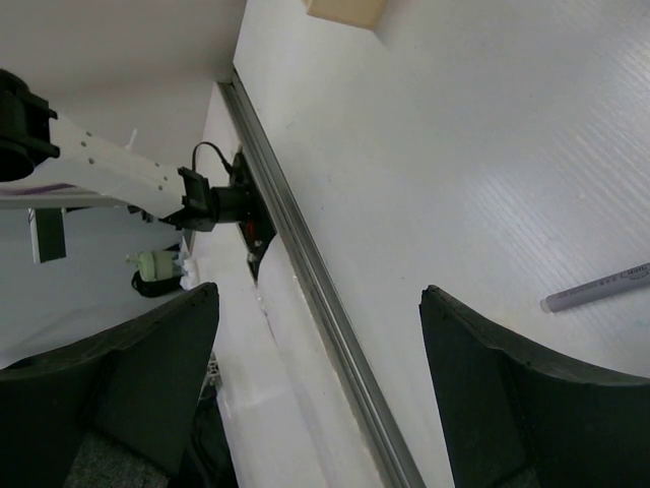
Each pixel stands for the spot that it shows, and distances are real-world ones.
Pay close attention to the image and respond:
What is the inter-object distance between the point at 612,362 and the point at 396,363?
0.203 metres

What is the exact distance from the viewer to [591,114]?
0.233m

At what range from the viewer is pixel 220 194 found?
642 mm

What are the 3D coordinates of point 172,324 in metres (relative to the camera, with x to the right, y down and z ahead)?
(-0.044, 0.023, 0.107)

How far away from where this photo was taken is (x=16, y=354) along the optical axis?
2262 millimetres

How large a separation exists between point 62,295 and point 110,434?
2.832 m

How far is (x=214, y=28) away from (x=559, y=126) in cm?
66.3

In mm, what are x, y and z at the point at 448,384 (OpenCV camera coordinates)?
(32, 41, 112)

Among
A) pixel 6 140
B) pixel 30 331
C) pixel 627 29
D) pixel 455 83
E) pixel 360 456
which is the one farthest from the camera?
pixel 30 331

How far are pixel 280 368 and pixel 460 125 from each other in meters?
0.480

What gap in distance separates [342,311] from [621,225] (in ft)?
1.028

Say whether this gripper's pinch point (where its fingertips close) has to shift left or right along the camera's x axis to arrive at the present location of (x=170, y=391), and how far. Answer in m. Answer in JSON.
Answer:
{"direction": "left", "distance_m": 0.038}

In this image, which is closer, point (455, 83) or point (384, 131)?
point (455, 83)

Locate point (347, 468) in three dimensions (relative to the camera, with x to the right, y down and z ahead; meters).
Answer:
(0.017, 0.277, 0.483)

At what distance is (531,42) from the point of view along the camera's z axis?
0.260 metres

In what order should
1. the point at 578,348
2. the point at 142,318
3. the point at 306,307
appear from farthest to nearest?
the point at 306,307 → the point at 578,348 → the point at 142,318

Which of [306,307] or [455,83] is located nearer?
[455,83]

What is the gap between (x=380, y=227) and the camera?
0.406 meters

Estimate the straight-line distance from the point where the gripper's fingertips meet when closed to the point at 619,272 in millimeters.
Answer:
184

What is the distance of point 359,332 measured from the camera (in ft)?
1.485

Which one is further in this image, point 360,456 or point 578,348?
point 360,456

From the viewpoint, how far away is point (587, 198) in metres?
0.238

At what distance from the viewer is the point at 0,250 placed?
2.273 m

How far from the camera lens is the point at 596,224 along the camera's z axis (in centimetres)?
23.4

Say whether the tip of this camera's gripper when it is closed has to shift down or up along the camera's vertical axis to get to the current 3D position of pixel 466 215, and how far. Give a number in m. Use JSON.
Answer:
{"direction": "up", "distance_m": 0.040}

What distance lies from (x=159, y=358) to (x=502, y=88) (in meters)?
0.280

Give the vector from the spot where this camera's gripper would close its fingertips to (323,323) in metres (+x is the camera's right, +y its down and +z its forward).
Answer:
(-0.008, 0.088, 0.370)
